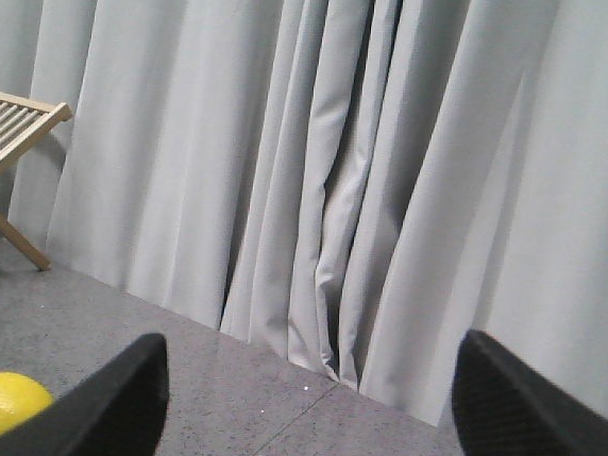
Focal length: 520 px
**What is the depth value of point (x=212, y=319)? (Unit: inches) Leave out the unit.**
31.3

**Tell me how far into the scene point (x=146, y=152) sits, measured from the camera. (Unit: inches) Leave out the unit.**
33.8

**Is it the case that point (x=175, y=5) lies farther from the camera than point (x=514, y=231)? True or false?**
true

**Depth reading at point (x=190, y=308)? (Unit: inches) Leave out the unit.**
31.9

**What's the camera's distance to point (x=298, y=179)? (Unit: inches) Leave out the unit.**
27.9

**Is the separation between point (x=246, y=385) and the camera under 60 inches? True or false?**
true

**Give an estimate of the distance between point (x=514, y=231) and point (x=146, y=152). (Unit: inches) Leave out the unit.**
22.7

